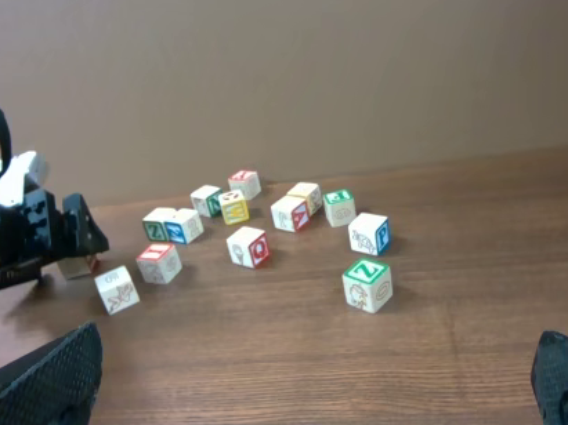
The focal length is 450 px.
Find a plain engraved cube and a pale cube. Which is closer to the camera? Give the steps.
Plain engraved cube: at (366, 276), depth ≈ 37.2 cm
Pale cube: at (246, 243), depth ≈ 45.6 cm
Comparison: 37.2 < 45.6
Closer to the camera: plain engraved cube
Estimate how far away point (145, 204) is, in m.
0.661
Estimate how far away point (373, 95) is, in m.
0.590
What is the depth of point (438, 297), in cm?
37.9
